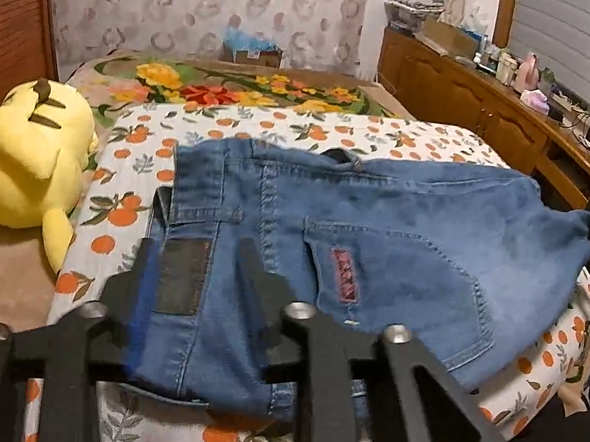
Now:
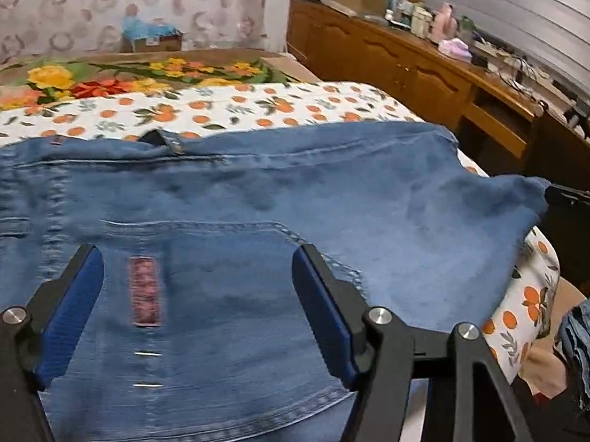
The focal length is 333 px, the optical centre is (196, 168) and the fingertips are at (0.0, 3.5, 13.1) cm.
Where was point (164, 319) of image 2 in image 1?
[360, 297]
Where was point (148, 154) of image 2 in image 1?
[338, 167]
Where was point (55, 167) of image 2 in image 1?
[266, 167]
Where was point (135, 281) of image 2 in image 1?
[338, 266]
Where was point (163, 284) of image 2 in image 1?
[356, 271]
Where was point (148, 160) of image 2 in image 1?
[337, 173]
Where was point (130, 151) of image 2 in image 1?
[323, 163]
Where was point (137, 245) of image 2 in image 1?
[331, 240]
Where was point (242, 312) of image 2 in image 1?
[411, 295]
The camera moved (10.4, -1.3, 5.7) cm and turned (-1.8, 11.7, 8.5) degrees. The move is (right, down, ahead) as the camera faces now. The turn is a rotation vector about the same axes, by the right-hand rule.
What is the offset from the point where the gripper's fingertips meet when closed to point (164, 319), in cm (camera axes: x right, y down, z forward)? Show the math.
Same point in image 1: (360, 297)
Lens distortion: too large to triangulate
Depth ≈ 17.0 cm
Right of the camera ≈ -1.7 cm
Down from the camera ≈ 8.4 cm
Offset = (right, down, depth) − fingertips = (-1.7, 8.4, 17.0) − (0.0, 3.5, 13.1) = (-1.7, 4.9, 3.9) cm
Would closing now pinch that exact spot? no
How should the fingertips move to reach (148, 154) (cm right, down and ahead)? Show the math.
Same point in image 1: (338, 167)
Lens distortion: too large to triangulate
Depth ≈ 25.0 cm
Right of the camera = (x − centre x) × depth ÷ focal length = (148 − 196) × 25.0 ÷ 333 = -3.6 cm
Down from the camera = (y − centre y) × depth ÷ focal length = (154 − 168) × 25.0 ÷ 333 = -1.1 cm
Offset = (right, down, depth) − fingertips = (-3.6, -1.1, 25.0) − (0.0, 3.5, 13.1) = (-3.6, -4.6, 11.9) cm
Would closing now pinch that exact spot? no
